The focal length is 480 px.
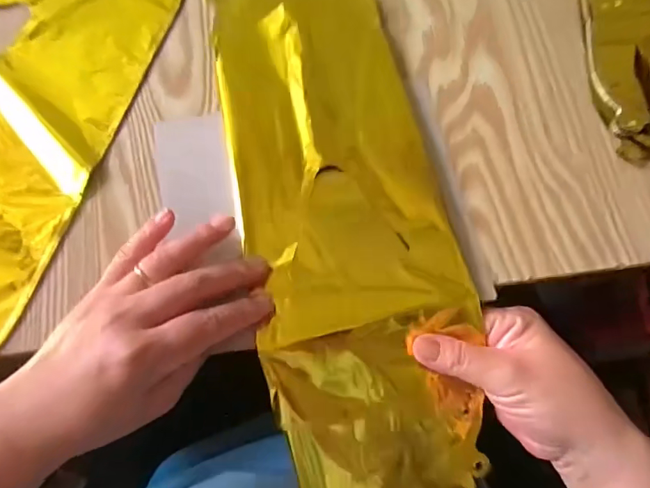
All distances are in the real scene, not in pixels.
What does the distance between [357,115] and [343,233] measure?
3.31 inches

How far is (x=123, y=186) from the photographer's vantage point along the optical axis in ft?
1.040

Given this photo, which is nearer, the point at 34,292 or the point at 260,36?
the point at 34,292

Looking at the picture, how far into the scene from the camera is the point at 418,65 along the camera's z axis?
0.351 metres

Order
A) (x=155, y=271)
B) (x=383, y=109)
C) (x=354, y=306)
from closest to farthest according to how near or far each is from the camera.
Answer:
(x=155, y=271), (x=354, y=306), (x=383, y=109)

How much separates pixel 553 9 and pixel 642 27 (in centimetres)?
6.5

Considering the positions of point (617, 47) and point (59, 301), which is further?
point (617, 47)

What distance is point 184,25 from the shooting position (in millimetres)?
357

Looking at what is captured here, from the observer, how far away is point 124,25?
358 mm

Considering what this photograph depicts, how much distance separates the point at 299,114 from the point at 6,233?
20.4 centimetres

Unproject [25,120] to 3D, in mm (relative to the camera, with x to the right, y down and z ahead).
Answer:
(-202, -83, 323)

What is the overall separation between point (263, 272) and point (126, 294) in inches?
3.05

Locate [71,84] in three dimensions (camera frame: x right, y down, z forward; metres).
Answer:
(-0.176, -0.110, 0.334)

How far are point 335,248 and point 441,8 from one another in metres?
0.209

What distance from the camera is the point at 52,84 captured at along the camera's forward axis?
33.4cm

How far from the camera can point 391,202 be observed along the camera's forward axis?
309 millimetres

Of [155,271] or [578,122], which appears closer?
[155,271]

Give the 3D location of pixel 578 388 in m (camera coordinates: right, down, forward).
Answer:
(0.139, 0.079, 0.266)

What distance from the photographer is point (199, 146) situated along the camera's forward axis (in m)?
0.323

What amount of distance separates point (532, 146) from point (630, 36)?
0.403ft

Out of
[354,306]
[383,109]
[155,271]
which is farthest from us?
[383,109]

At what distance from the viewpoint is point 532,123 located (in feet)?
1.123

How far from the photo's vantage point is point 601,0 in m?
0.371
